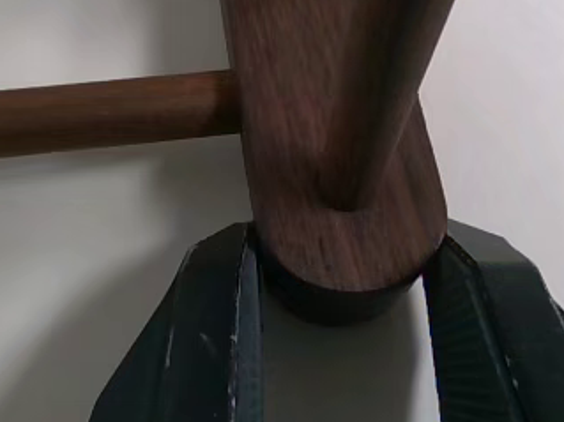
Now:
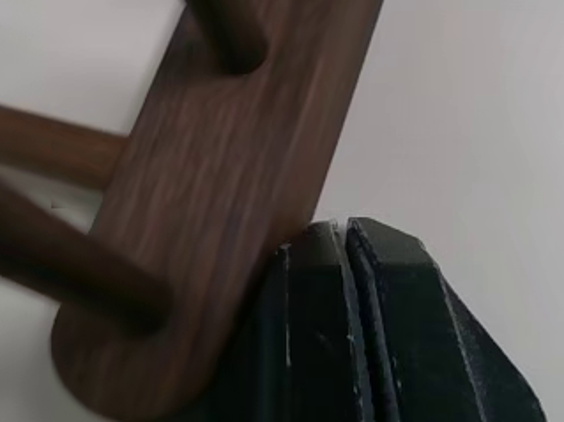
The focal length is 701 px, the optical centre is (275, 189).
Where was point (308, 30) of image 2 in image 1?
moved
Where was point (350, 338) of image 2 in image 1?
on the gripper
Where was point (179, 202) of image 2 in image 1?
moved
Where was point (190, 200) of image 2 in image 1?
moved
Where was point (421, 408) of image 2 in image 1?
on the gripper
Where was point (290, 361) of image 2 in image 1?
on the gripper
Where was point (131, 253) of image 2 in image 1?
on the gripper
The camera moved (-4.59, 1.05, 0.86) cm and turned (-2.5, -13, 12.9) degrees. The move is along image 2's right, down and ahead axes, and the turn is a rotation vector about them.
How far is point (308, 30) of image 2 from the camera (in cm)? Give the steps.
Same point in image 1: it moved, so can't triangulate
Depth by eye ≈ 9.6 cm
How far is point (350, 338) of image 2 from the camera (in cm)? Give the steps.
Same point in image 1: it moves with the camera, so can't triangulate
Depth by eye ≈ 6.7 cm
